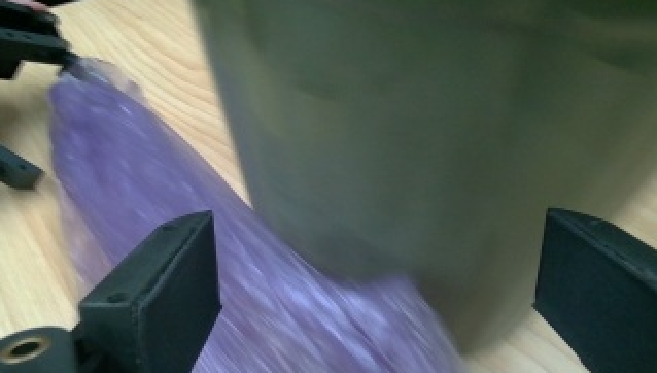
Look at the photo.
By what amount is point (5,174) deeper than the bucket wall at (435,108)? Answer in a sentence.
The gap is 159mm.

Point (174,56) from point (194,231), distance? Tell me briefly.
~368mm

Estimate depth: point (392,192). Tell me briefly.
Roughly 140mm.

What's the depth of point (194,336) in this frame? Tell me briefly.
Roughly 83mm.

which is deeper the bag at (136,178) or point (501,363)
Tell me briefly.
Farther: the bag at (136,178)

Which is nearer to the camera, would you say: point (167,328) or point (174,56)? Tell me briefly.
Going with point (167,328).

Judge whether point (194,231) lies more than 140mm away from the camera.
No

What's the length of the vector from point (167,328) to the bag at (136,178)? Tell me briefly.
roughly 212mm

